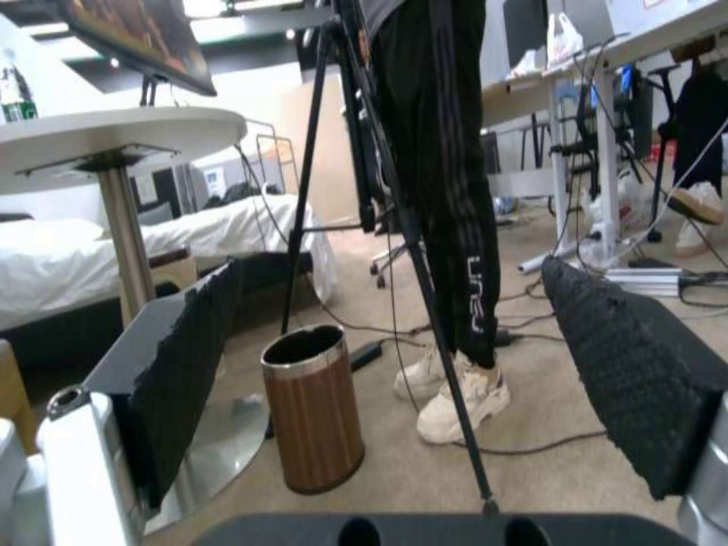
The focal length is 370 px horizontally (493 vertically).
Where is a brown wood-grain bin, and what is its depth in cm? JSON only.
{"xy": [313, 406], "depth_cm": 83.1}
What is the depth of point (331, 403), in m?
0.845
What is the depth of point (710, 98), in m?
1.497
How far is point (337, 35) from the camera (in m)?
0.890
